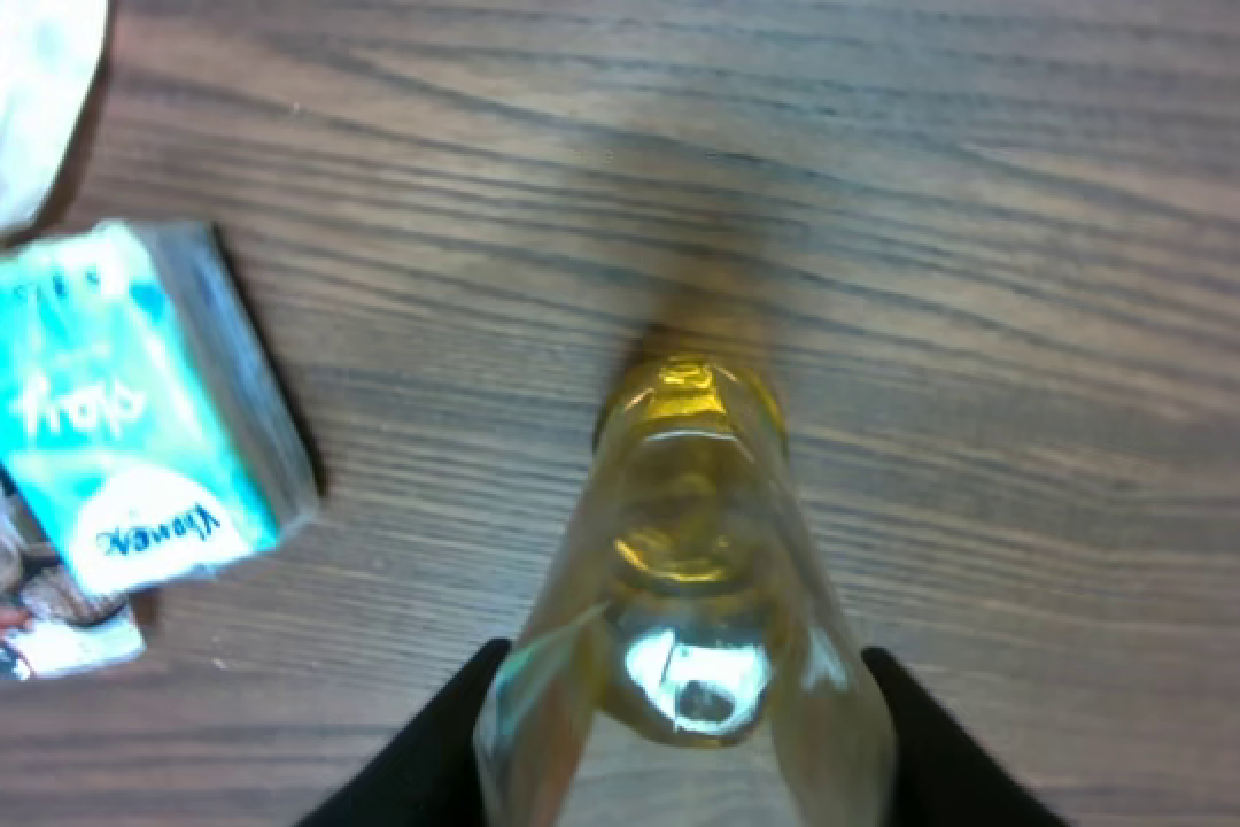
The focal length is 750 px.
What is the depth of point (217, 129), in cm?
16.7
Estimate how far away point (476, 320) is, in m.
0.18
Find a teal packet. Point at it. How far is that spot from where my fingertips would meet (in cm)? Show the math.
Where the fingertips would meet: at (708, 683), depth ≈ 9.5 cm
Teal packet: at (136, 423), depth ≈ 15.7 cm
Forward = object depth - fingertip depth = 15.7 - 9.5 = 6.2 cm
Right of the fingertips ≈ -12.2 cm
Down from the fingertips ≈ -3.2 cm
Straight-line distance = √(forward² + right² + down²) = √(6.2² + (-12.2)² + (-3.2)²) = 14.1 cm
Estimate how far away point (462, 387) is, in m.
0.18
